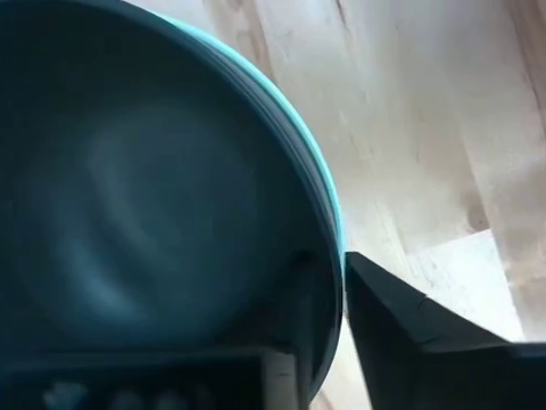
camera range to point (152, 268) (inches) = 5.8
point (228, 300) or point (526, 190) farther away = point (526, 190)
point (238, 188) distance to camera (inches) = 5.2
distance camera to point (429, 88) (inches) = 6.4
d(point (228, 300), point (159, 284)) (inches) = 1.1
